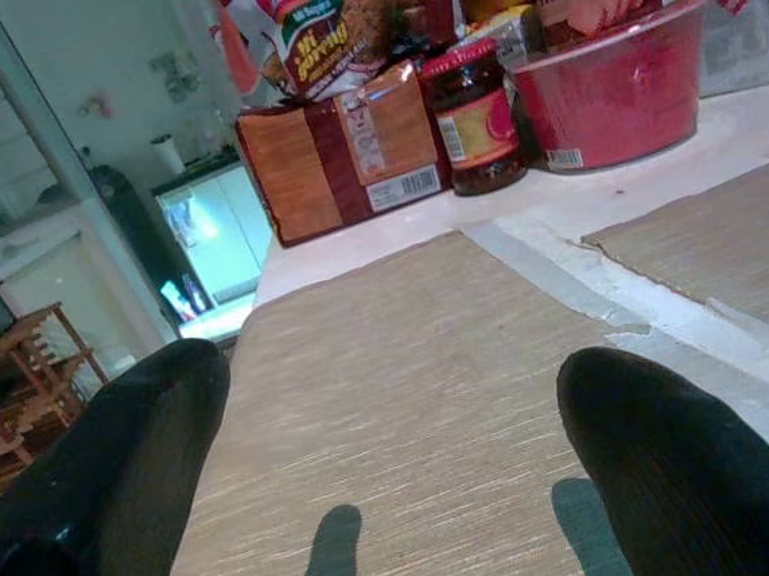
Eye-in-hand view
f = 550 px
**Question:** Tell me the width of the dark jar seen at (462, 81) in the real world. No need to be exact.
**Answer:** 2 in

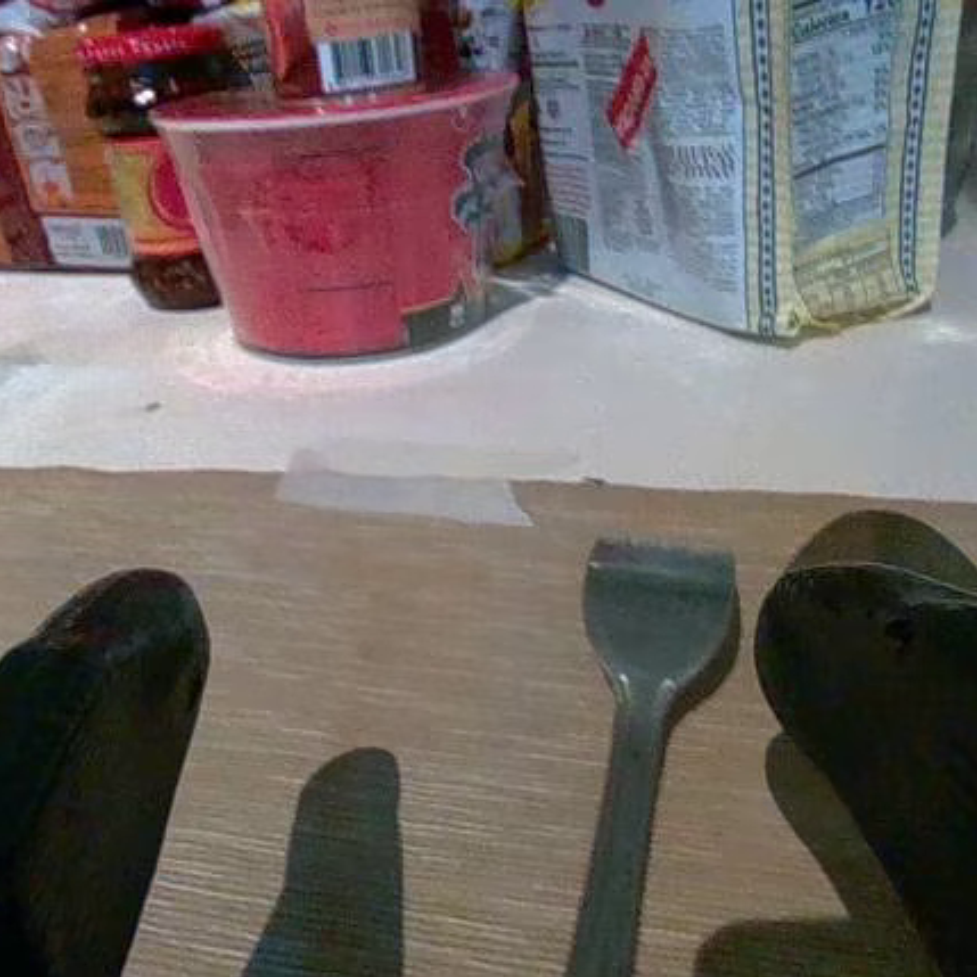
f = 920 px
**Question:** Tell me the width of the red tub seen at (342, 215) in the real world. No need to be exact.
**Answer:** 4 in

